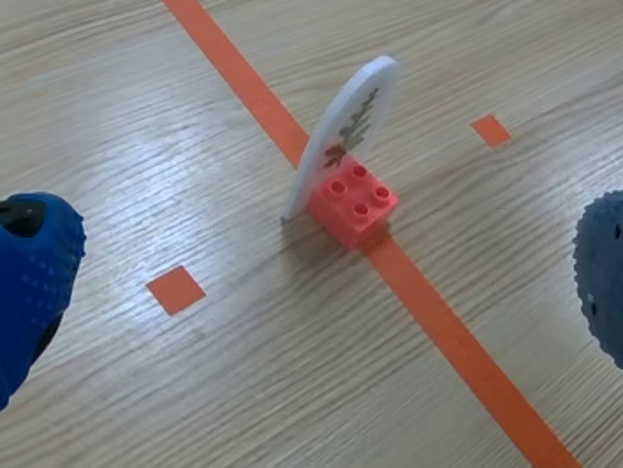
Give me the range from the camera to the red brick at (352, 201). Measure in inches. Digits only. 13.5
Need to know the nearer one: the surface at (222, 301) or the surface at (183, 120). surface at (222, 301)
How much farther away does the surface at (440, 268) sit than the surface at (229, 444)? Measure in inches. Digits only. 2.7
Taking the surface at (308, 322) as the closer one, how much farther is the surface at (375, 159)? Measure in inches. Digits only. 2.4
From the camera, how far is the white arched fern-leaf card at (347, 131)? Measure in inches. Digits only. 12.4
